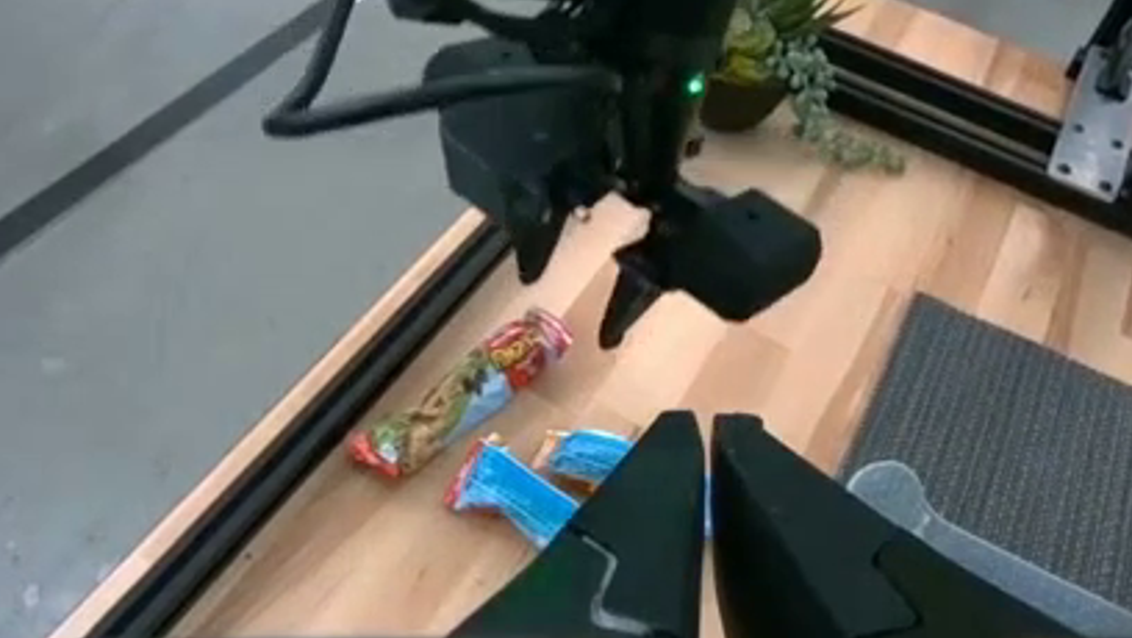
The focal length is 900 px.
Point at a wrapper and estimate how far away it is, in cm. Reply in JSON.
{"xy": [525, 345], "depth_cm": 49.2}
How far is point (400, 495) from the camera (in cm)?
45.5
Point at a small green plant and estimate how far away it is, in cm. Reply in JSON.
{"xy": [786, 12], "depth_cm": 61.3}
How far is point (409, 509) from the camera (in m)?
0.45
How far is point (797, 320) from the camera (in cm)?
55.4
